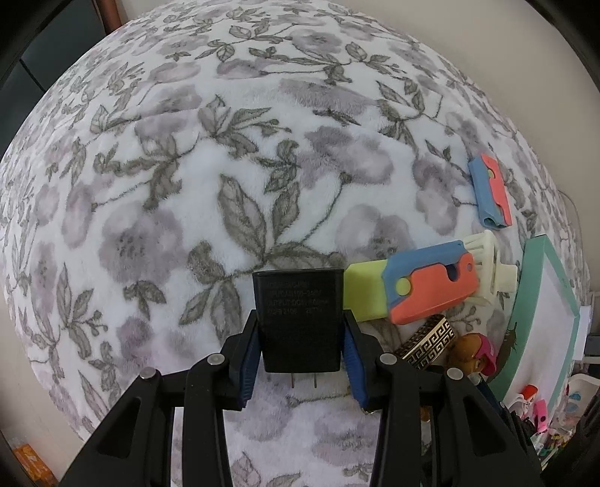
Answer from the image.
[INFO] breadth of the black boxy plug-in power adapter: 39mm
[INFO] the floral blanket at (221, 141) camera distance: 142mm
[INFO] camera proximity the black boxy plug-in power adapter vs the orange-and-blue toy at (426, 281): The black boxy plug-in power adapter
